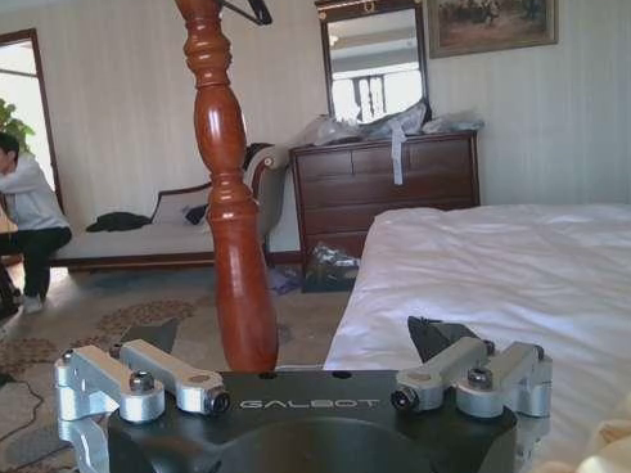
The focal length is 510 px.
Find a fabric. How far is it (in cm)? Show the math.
Position in the image: (31, 207)
Endpoints: (6, 212), (49, 187)
Size in the image = √((49 - 6)² + (212 - 187)²) = 50 px
Real size ≈ 32.6 cm
Distance from the camera = focal length × real size / size in the image = 510 × 32.6 / 50 = 332.5 cm
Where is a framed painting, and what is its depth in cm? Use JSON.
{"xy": [491, 4], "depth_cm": 339.4}
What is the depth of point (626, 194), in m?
3.369
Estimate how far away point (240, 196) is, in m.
0.807
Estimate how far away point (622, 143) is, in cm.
333.2
